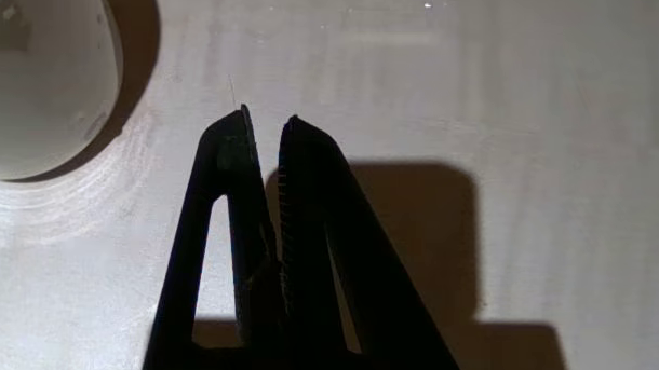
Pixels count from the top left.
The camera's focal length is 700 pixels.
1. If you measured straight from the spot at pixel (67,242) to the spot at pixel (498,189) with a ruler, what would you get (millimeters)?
130mm
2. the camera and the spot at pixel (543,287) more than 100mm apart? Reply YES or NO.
YES
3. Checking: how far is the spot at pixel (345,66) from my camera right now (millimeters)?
219mm
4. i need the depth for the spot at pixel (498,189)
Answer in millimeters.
212mm
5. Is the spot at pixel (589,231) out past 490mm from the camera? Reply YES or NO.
NO
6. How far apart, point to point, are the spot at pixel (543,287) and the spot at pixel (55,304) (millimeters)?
142mm
